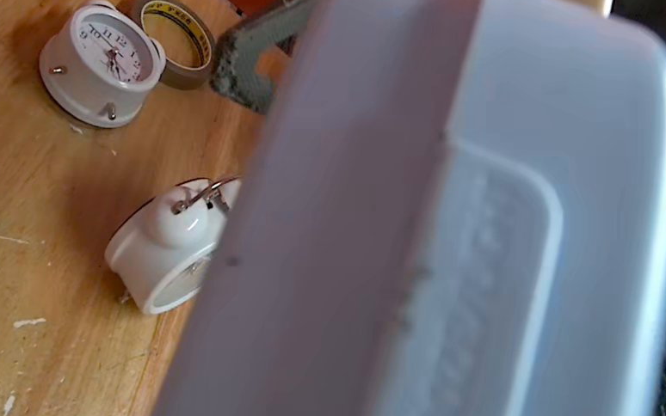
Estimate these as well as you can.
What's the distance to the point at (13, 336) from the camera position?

33.2 centimetres

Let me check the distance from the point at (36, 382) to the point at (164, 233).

10.8 centimetres

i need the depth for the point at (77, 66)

40.3 centimetres

